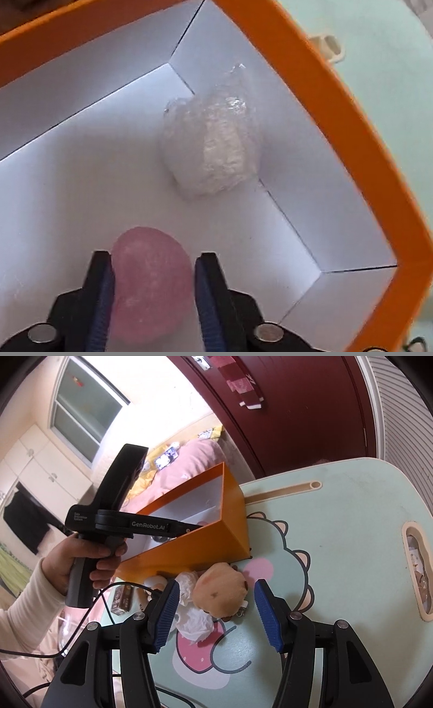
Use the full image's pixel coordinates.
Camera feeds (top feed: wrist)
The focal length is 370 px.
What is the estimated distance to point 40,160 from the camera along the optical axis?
12.3cm

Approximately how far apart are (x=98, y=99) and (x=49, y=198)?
0.143 feet

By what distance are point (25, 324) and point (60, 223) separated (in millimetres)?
39

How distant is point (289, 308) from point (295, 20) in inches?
6.44

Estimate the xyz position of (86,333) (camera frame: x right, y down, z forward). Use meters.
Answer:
(-0.028, 0.036, 0.074)

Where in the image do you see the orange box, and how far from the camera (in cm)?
(326,83), 10.7 cm

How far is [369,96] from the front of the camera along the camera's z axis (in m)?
0.220

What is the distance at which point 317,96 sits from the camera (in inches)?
4.38

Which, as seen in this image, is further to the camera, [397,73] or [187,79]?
[397,73]

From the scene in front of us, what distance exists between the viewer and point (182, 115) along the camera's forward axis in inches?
5.20

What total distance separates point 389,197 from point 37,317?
12.6 centimetres

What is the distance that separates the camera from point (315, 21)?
21.7cm

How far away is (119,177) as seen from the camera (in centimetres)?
13.5

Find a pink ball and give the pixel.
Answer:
(151, 291)

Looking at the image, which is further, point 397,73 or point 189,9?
point 397,73

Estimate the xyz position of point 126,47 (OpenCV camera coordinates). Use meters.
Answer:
(-0.028, -0.042, 0.113)

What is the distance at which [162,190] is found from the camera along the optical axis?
14.2 centimetres

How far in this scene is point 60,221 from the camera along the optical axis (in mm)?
122

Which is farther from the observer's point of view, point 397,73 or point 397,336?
point 397,73
